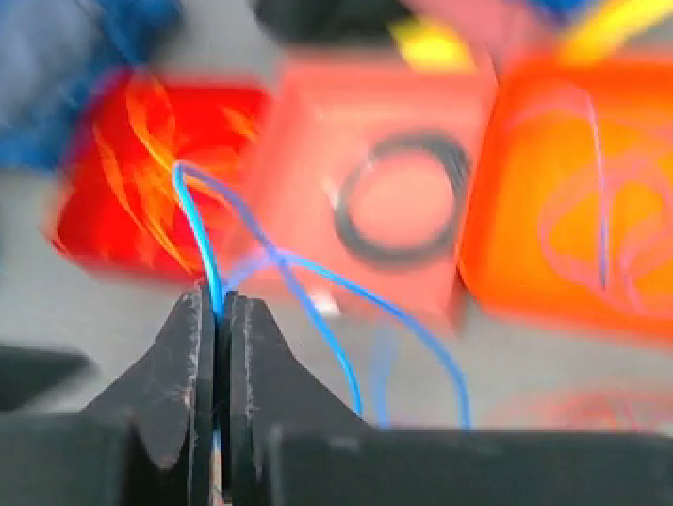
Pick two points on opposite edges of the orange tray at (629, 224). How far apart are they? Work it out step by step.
Physical size: about 19.0 cm
Opposite edges: (619, 331), (647, 53)
Size in the image = sqrt((647 - 619)^2 + (331 - 53)^2) = 279 px
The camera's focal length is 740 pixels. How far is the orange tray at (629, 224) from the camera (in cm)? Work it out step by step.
Depth = focal length * physical size / size in the image = 740 * 19.0 / 279 = 50.4 cm
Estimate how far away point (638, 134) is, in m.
0.535
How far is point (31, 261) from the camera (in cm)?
75.2
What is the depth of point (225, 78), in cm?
74.9
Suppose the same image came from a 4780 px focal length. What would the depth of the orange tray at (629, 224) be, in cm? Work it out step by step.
Depth = focal length * physical size / size in the image = 4780 * 19.0 / 279 = 325.5 cm
